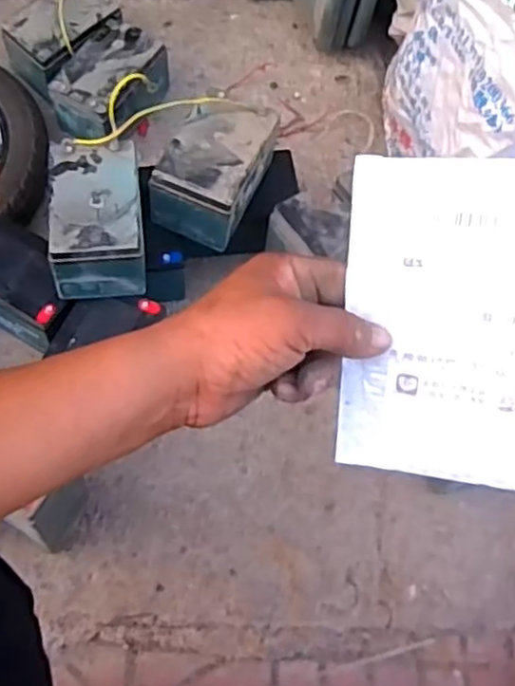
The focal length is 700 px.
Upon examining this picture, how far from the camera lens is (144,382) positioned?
0.354 metres

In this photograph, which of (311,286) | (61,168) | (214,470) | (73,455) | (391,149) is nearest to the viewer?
(73,455)

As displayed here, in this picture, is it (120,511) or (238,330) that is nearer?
(238,330)

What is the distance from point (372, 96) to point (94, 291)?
1.860 ft

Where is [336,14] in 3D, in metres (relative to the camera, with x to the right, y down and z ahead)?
(0.114, -0.475, 0.991)

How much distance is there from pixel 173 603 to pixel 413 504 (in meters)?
0.286

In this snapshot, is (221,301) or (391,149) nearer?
(221,301)

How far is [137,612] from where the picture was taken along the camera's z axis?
756 mm

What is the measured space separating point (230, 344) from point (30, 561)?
50.2 cm

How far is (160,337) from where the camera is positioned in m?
0.359

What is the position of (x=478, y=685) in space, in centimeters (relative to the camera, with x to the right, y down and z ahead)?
(22.3, 35.2, 79.6)

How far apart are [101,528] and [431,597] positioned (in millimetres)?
356

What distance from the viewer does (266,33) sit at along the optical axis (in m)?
1.079

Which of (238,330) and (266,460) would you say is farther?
(266,460)

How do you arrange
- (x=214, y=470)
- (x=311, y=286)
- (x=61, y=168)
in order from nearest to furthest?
(x=311, y=286) < (x=61, y=168) < (x=214, y=470)

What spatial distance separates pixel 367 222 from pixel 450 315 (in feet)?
0.223

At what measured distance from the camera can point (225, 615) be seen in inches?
29.98

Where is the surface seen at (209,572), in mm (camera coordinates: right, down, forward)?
(-54, 240, 756)

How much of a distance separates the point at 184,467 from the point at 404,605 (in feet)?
0.886

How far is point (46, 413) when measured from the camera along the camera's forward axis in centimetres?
33.3

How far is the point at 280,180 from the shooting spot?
0.889 metres

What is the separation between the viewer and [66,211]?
2.328 feet

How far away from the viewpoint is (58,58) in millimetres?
911
